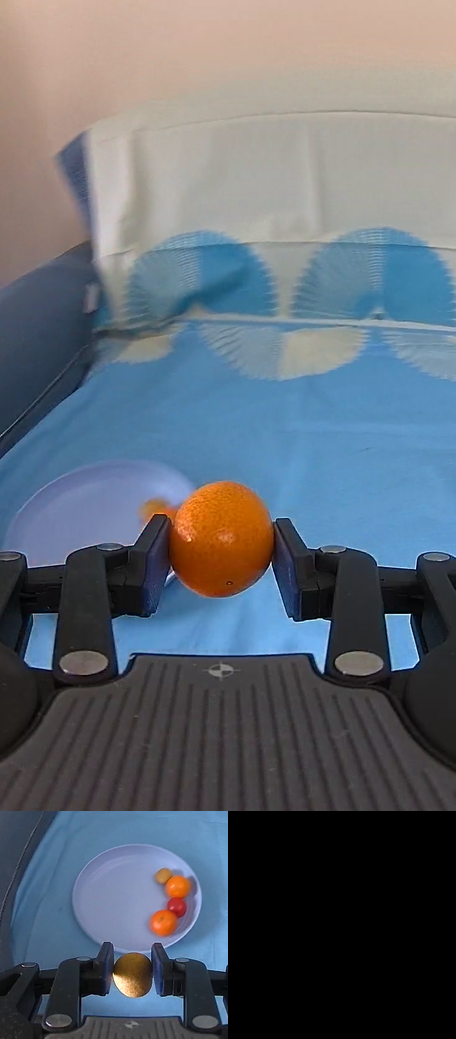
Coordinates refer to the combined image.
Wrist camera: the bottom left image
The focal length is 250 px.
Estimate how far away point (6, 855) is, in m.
0.355
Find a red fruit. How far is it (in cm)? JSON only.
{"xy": [177, 907], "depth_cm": 35.5}
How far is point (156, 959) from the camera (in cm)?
11.6
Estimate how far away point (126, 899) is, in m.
0.385
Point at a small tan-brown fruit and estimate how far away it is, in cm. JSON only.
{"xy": [132, 979], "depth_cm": 12.0}
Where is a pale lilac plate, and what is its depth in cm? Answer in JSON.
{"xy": [104, 895], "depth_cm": 38.7}
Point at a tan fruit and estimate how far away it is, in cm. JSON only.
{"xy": [163, 875], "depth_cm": 39.0}
